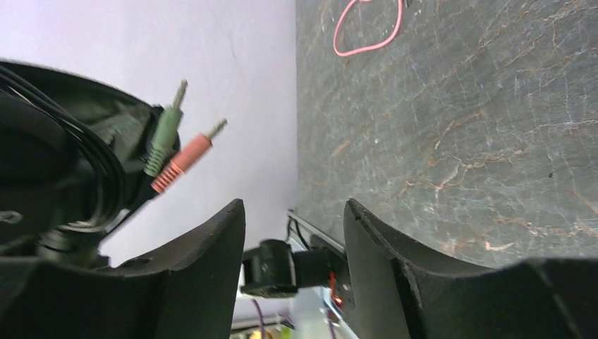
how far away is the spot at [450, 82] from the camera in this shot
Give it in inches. 11 in
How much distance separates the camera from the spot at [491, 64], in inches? 9 in
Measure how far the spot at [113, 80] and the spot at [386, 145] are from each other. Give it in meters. 0.65 m
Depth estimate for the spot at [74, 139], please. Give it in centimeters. 13 cm
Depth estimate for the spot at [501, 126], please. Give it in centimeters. 22 cm
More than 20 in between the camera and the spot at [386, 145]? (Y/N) N
